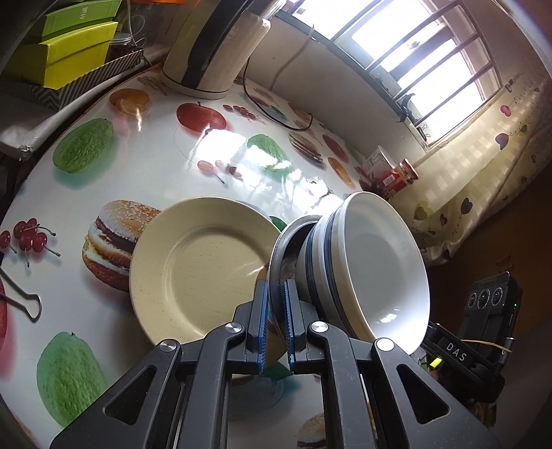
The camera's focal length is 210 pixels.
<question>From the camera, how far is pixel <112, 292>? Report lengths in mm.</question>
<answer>126</answer>
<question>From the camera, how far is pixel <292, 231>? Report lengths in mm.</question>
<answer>138</answer>
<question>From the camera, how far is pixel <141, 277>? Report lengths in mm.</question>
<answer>119</answer>
